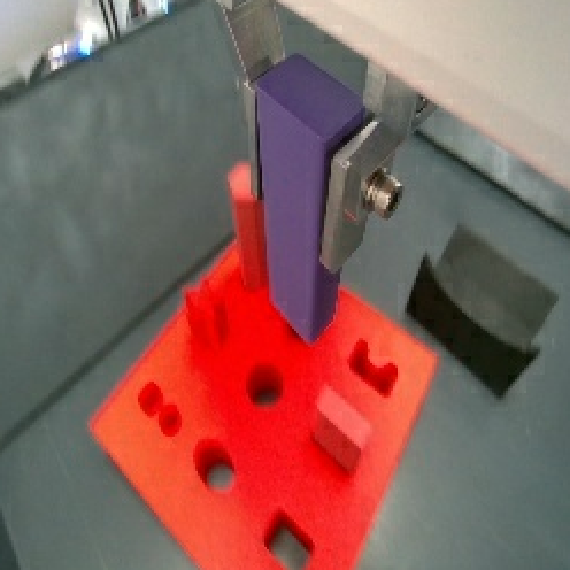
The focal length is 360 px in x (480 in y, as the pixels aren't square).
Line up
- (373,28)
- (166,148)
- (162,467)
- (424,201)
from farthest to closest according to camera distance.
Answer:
(424,201)
(166,148)
(162,467)
(373,28)

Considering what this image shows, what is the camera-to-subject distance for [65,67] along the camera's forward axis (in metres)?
0.375

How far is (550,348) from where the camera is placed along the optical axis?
15.80 inches

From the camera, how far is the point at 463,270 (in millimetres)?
439

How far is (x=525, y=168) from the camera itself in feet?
1.623

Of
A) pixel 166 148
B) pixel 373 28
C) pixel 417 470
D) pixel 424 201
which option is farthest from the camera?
pixel 424 201

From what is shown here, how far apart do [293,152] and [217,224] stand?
35.0cm

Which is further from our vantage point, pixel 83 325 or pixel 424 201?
pixel 424 201

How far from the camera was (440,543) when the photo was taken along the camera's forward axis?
0.315 metres

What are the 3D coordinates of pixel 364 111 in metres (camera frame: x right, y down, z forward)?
(0.026, -0.043, 0.120)

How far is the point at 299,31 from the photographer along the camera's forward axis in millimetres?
509

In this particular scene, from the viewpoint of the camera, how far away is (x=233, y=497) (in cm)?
28.8

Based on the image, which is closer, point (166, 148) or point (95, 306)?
point (95, 306)

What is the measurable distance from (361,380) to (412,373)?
4.8 cm

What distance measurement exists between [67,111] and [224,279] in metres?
0.211

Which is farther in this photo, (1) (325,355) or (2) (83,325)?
(2) (83,325)

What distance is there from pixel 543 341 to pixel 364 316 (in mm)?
217

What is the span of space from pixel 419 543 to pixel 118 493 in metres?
0.278

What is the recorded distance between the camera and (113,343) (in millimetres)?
406

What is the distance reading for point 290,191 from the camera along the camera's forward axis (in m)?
0.137

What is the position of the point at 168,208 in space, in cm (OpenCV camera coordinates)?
(-13.9, -6.9, 43.0)

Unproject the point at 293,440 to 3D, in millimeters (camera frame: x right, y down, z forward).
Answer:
(7, 100, 308)

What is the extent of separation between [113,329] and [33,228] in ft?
0.367
